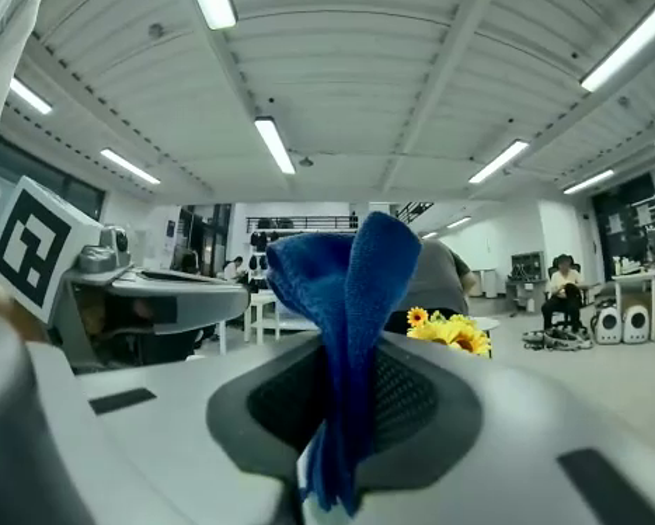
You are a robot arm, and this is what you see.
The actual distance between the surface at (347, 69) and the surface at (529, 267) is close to 4.68 m.
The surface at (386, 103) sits 1.86 m from the camera.
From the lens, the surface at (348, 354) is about 0.09 m away.
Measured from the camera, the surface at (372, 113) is 2.05 m away.
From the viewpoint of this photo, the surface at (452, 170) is 3.12 m away.
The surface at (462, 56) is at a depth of 1.09 m.
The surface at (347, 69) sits 1.46 m from the camera.
